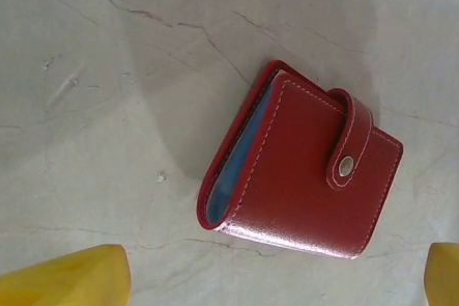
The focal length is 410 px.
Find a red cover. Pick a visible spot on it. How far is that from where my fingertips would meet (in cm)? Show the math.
Where the fingertips would meet: pixel (276, 265), depth ≈ 9.3 cm
Red cover: pixel (312, 187), depth ≈ 18.4 cm
Ahead = object depth - fingertip depth = 18.4 - 9.3 = 9.1 cm
Right of the fingertips ≈ 1.7 cm
Down from the fingertips ≈ -0.1 cm
Total distance = √(ahead² + right² + down²) = √(9.1² + 1.7² + (-0.1)²) = 9.3 cm
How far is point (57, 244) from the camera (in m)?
0.143
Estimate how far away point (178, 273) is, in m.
0.179
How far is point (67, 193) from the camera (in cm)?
14.1
